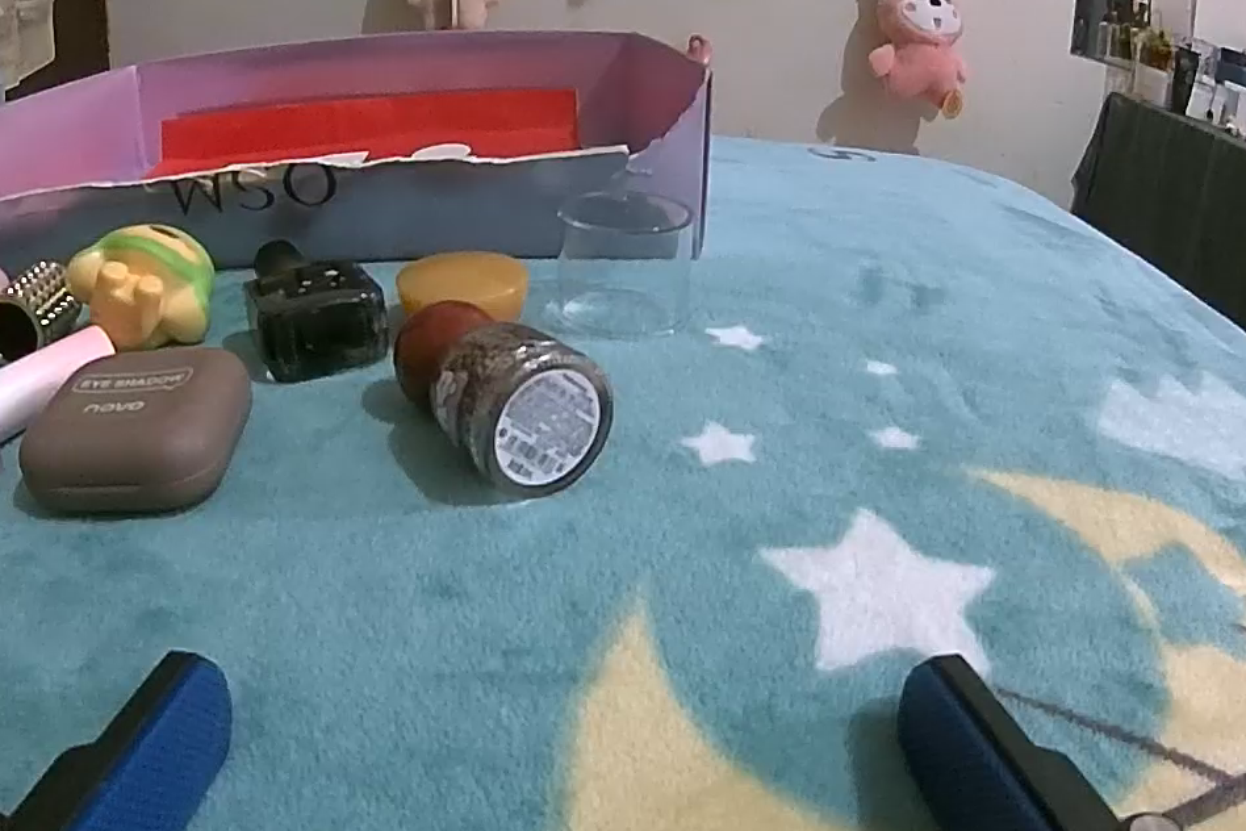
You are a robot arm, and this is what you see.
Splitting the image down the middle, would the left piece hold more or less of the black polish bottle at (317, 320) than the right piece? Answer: More
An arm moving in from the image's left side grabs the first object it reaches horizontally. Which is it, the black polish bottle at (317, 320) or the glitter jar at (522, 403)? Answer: The black polish bottle
